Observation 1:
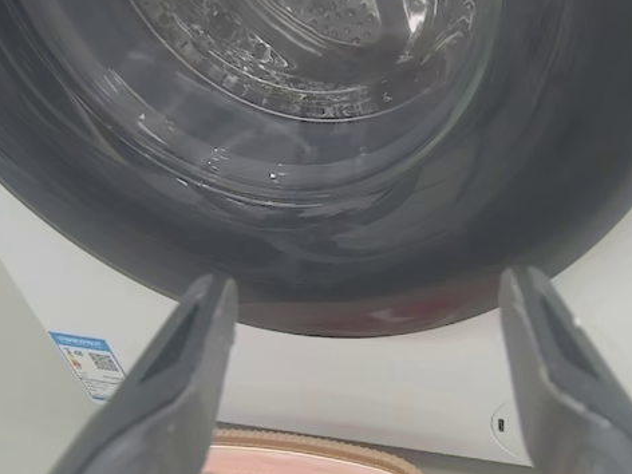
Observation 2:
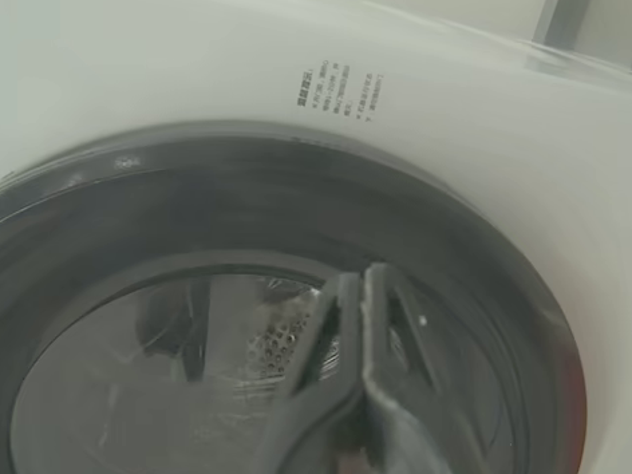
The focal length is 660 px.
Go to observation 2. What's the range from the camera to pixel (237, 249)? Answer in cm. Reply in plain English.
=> 37.4 centimeters.
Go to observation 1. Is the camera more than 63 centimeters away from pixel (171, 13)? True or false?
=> false
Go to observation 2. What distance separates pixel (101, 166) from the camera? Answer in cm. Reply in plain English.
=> The depth is 33.4 centimeters.
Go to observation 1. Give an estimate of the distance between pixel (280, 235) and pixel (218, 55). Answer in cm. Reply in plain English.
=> roughly 12.6 centimeters
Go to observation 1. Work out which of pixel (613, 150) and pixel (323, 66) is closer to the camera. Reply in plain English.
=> Pixel (613, 150) is closer to the camera.
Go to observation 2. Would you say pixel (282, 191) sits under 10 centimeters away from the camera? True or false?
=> false
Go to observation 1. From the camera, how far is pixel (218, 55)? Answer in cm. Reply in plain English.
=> About 44.2 centimeters from the camera.
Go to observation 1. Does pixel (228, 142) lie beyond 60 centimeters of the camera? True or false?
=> false
